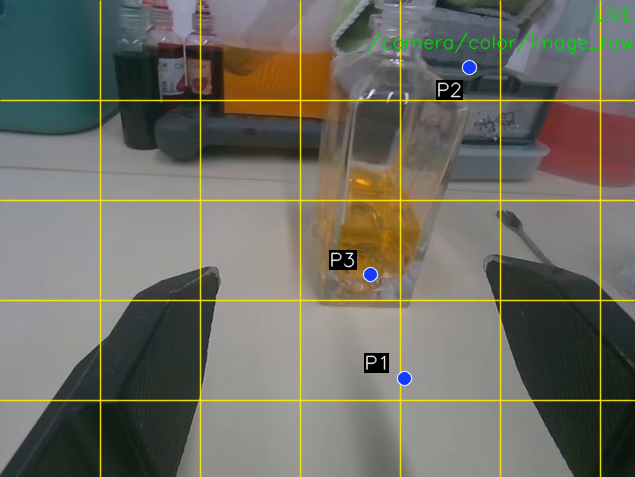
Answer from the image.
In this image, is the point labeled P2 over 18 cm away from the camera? Yes.
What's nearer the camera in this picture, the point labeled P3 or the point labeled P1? The point labeled P1.
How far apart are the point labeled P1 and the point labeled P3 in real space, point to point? Around 5.8 cm.
